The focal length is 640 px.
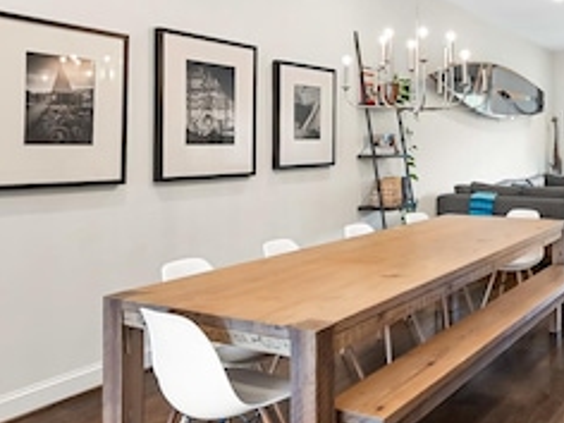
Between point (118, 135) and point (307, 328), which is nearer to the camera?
point (307, 328)

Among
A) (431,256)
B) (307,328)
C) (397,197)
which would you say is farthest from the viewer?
(397,197)

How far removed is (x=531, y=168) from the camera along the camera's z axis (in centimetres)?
934

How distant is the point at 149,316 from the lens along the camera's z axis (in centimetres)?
216

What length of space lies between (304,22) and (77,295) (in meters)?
2.45

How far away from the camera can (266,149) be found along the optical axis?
4.52 meters

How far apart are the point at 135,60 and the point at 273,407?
2.15 metres

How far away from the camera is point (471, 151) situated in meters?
7.36

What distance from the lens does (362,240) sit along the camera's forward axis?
3.58 meters

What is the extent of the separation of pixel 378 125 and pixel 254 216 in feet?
5.55

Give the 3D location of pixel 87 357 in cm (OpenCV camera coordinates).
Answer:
(-92, 72, 367)

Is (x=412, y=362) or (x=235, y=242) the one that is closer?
(x=412, y=362)

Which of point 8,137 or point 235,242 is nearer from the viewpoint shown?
point 8,137

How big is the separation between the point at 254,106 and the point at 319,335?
8.80ft

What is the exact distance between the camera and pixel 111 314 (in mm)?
2471

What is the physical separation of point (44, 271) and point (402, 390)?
197 centimetres

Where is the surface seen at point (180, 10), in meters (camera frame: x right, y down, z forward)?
(-0.55, -1.18, 3.90)

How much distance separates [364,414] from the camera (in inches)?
79.2

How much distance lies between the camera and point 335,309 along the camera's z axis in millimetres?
2156

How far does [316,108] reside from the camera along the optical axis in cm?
487

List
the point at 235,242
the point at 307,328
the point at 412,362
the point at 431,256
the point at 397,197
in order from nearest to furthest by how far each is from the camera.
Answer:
the point at 307,328, the point at 412,362, the point at 431,256, the point at 235,242, the point at 397,197

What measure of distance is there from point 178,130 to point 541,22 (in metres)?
5.76

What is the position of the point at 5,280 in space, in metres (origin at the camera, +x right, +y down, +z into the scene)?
(-1.18, 0.29, 3.32)
